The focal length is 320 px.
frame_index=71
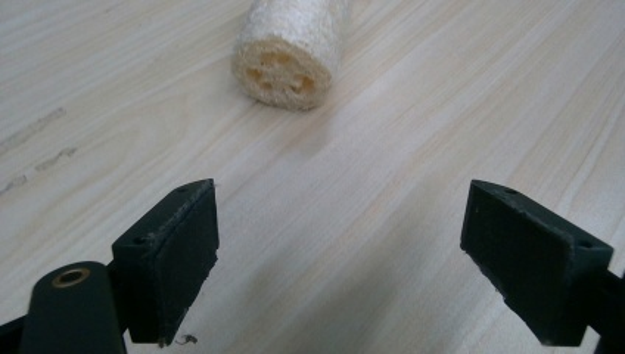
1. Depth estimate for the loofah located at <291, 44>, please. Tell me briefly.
123 mm from the camera.
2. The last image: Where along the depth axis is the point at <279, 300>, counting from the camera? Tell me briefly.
124 mm or so.
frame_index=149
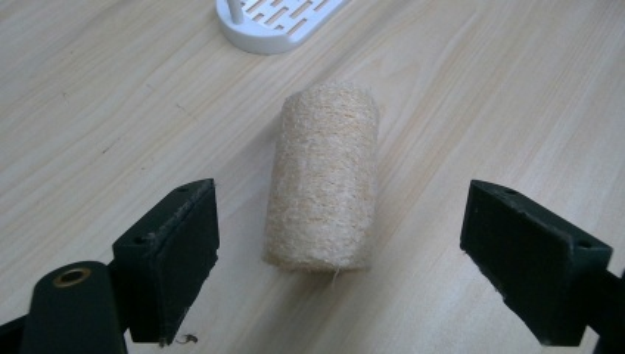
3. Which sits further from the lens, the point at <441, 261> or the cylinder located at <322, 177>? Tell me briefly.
The point at <441, 261> is further.
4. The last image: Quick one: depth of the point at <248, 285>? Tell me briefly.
It's about 156 mm away.
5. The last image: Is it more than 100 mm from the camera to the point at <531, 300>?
No
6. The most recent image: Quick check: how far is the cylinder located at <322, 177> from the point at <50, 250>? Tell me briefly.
The distance is about 146 mm.
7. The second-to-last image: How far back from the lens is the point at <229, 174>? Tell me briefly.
148 mm or so.
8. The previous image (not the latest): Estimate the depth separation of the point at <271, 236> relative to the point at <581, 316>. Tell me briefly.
Estimated 71 mm.
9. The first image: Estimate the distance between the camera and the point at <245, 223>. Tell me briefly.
I'd estimate 137 mm.
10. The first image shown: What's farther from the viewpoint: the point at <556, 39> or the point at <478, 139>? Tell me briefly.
The point at <556, 39> sits farther back.
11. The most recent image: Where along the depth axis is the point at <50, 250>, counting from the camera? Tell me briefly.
About 162 mm from the camera.
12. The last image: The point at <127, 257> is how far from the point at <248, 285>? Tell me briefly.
About 100 mm, straight-line.
